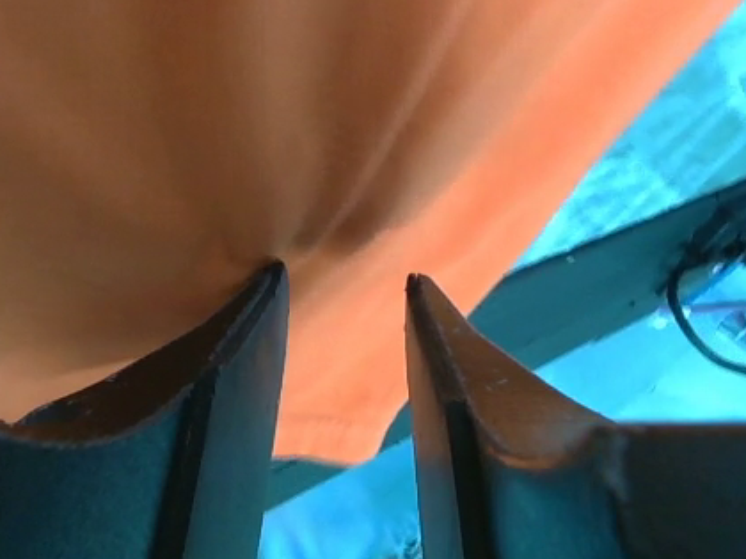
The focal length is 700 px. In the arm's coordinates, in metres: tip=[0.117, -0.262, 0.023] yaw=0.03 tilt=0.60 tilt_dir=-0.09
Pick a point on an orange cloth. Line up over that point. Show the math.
Orange cloth: pixel (151, 34)
Going straight down, the gripper lands at: (319, 251)
Error right in the image ≈ -0.019 m
Error up in the image ≈ 0.068 m
Image right, in the arm's axes = (cos(yaw), sin(yaw)) = (cos(0.03), sin(0.03)) = (1.000, 0.030)
Image up, in the arm's axes = (-sin(yaw), cos(yaw)) = (-0.030, 1.000)
Move = error right × image right + error up × image up = -0.019 × (1.000, 0.030) + 0.068 × (-0.030, 1.000) = (-0.021, 0.067) m
New position = tip + move = (0.117, -0.262) + (-0.021, 0.067) = (0.096, -0.195) m
Length of the move = √((-0.021)² + 0.067²) = 0.070 m
Lined up to begin with (within 0.02 m)? 0.070 ≥ 0.02, so no
